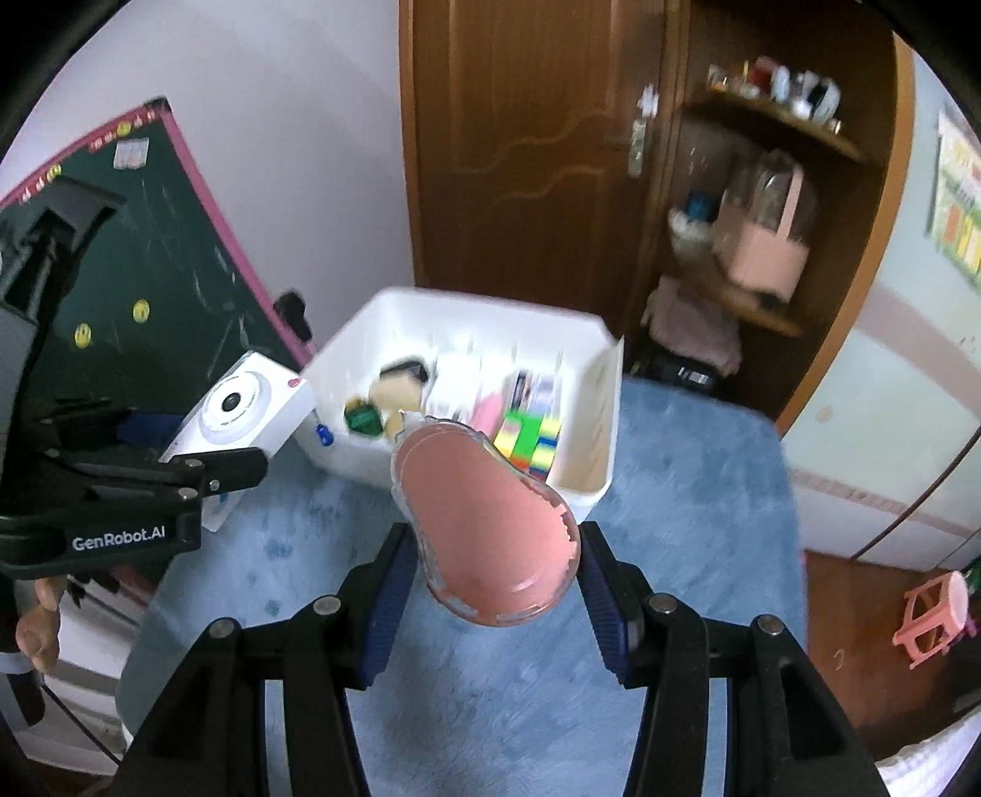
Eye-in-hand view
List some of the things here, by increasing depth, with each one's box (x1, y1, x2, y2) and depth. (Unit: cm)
1. colorful puzzle cube: [494, 411, 561, 481], 33.2 cm
2. white storage box: [294, 288, 623, 522], 46.3 cm
3. pink appliance: [713, 151, 817, 303], 53.9 cm
4. wooden corner shelf: [664, 248, 804, 338], 68.0 cm
5. pink cloth: [642, 276, 741, 376], 91.3 cm

